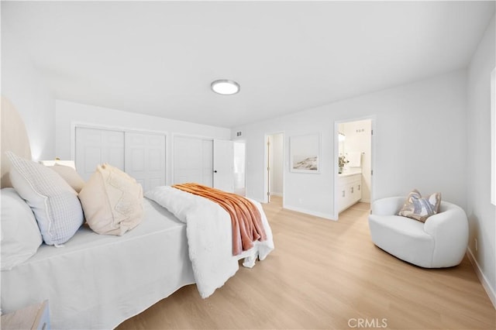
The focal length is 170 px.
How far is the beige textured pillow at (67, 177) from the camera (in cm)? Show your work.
Endpoints: (48, 166), (78, 193)
Real span ≈ 38.1 cm
Span in the image = sqrt((78 - 48)^2 + (193 - 166)^2) = 40 px
Depth = focal length * real span / span in the image = 170 * 38.1 / 40 = 161.9 cm
